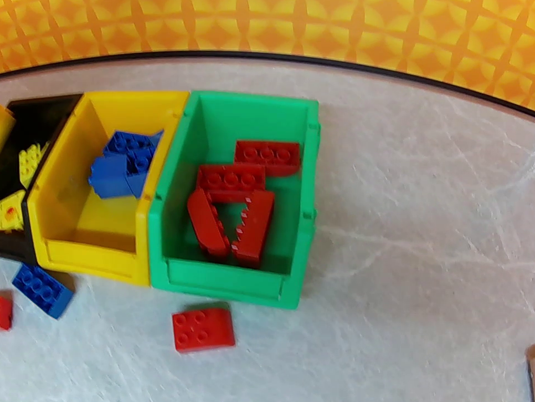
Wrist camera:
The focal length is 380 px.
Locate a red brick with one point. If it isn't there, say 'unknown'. [203, 330]
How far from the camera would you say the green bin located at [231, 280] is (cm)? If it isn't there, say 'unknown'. 28.8 centimetres
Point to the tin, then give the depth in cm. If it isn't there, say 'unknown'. unknown
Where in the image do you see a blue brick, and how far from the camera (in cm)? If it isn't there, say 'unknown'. [42, 290], 31.3 centimetres
